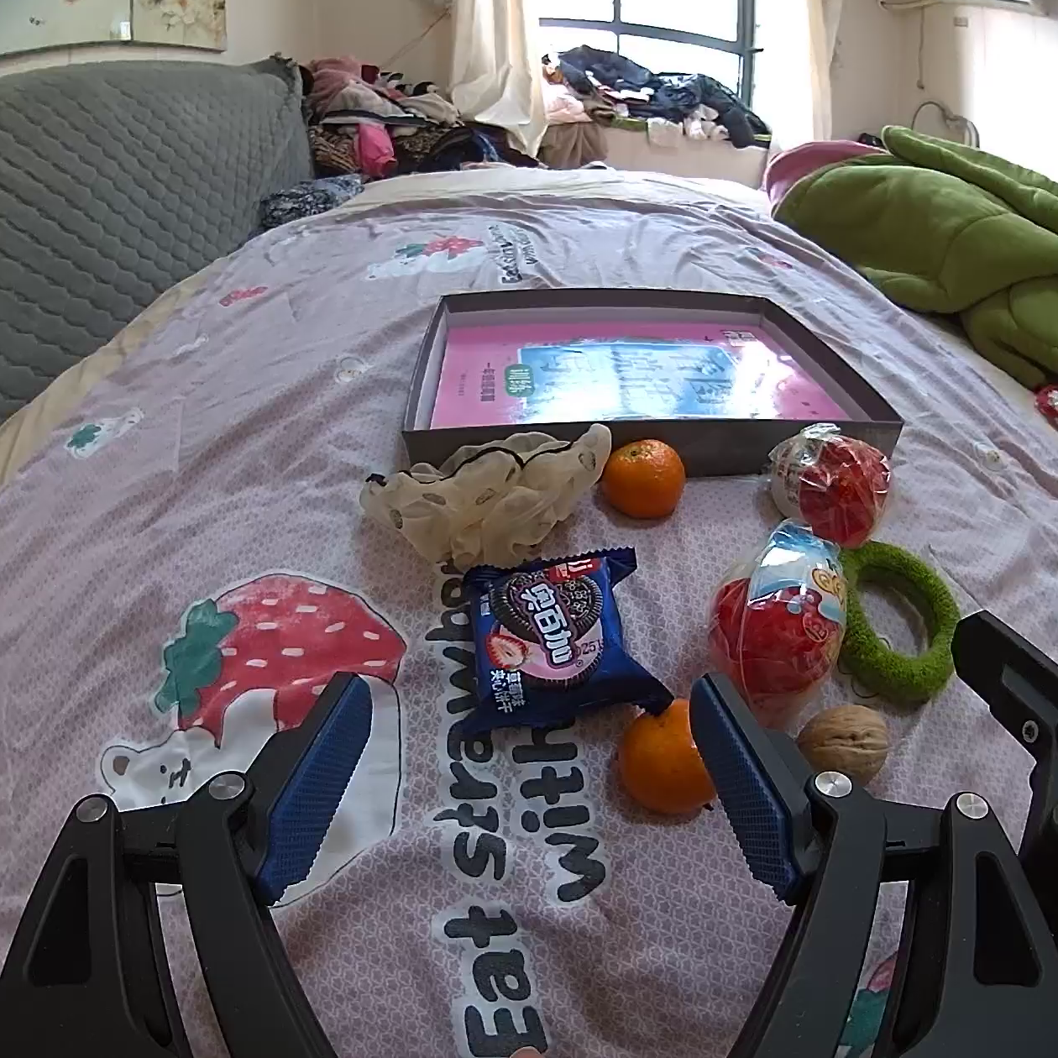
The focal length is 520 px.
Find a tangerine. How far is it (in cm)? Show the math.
Pixel: (643, 479)
Endpoints: (629, 515), (659, 441)
Apparent size = sqrt((659 - 629)^2 + (515 - 441)^2) = 80 px
Physical size: about 3.9 cm
Distance = focal length * physical size / apparent size = 520 * 3.9 / 80 = 25.4 cm
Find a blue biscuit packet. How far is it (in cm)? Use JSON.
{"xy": [554, 657], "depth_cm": 16.7}
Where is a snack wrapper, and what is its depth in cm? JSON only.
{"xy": [778, 612], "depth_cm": 14.8}
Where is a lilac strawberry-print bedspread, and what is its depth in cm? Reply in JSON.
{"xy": [158, 597], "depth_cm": 20.6}
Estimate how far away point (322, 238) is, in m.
0.687
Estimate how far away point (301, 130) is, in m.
1.157
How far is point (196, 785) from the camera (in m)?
0.150
